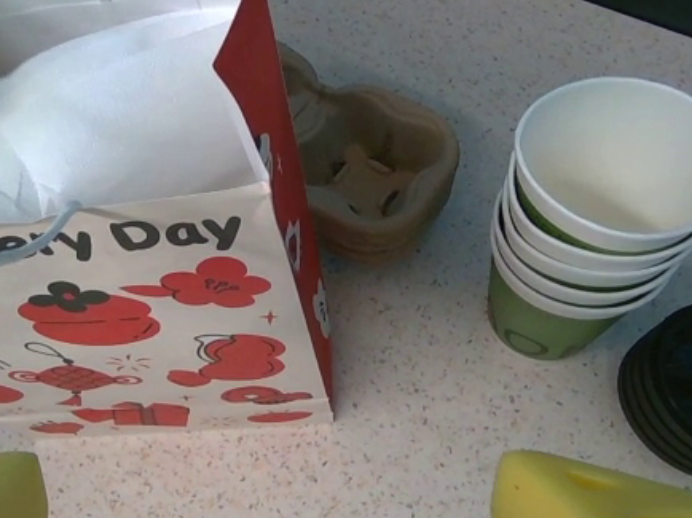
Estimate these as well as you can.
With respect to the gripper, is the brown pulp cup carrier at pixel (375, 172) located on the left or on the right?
right
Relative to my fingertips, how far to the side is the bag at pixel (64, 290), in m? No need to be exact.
0.08 m left
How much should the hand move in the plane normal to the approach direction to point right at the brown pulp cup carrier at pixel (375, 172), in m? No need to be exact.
0.08 m right, 0.07 m down
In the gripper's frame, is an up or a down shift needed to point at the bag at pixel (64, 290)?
down
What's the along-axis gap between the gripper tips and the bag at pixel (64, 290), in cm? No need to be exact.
14 cm
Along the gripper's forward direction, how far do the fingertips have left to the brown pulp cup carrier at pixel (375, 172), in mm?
351 mm
